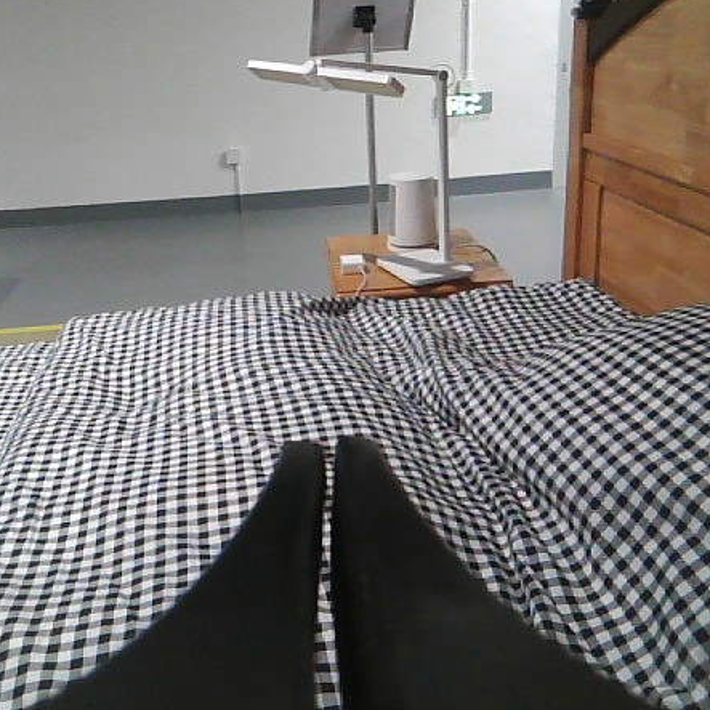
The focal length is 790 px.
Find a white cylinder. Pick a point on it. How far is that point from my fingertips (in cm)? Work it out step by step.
Where the fingertips would meet: pixel (325, 500), depth ≈ 12.0 cm
White cylinder: pixel (411, 207), depth ≈ 197.2 cm
Forward = object depth − fingertip depth = 197.2 − 12.0 = 185.2 cm
Right of the fingertips ≈ 21.4 cm
Down from the fingertips ≈ -26.7 cm
Distance = √(forward² + right² + down²) = √(185.2² + 21.4² + (-26.7)²) = 188.3 cm
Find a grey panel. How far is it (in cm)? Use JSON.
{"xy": [363, 13], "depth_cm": 214.0}
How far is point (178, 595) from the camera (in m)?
0.716
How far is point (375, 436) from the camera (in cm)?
95.2
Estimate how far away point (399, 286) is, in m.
1.771
